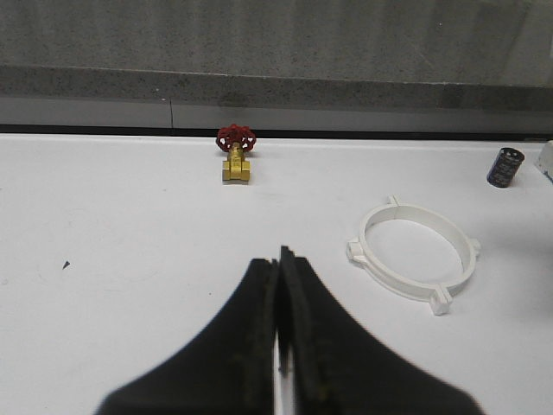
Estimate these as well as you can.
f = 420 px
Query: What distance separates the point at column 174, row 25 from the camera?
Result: 66.5 cm
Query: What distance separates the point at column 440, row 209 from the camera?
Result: 52.2 cm
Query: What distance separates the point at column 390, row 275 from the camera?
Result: 41.4 cm
